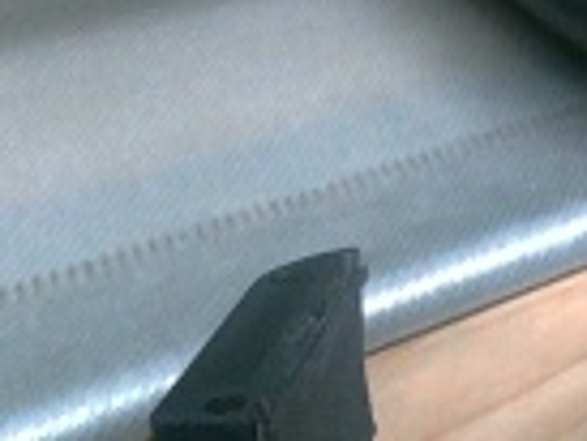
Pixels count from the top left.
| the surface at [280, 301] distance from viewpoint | 89 mm |
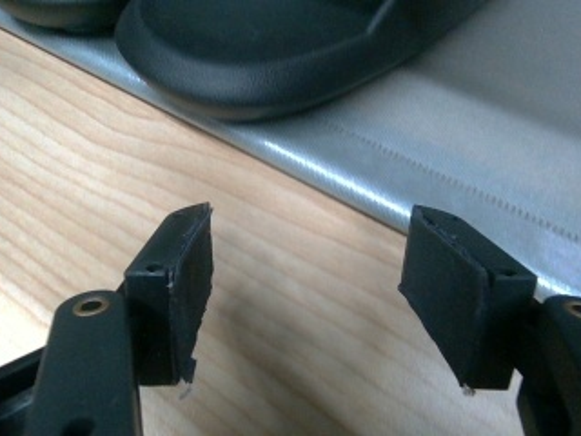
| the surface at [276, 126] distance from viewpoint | 148 mm |
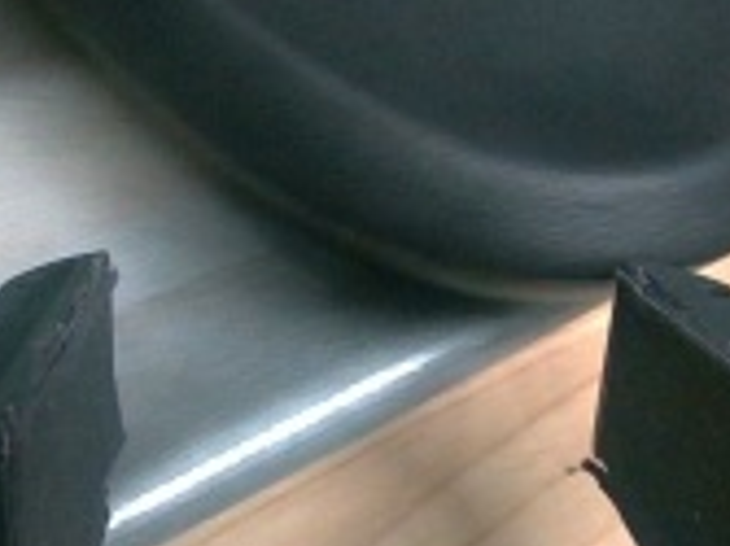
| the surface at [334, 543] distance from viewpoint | 112 mm |
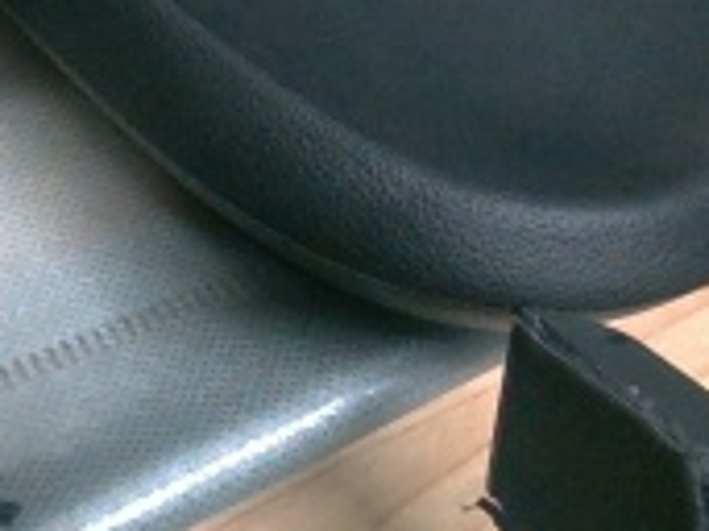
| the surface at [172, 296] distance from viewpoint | 122 mm |
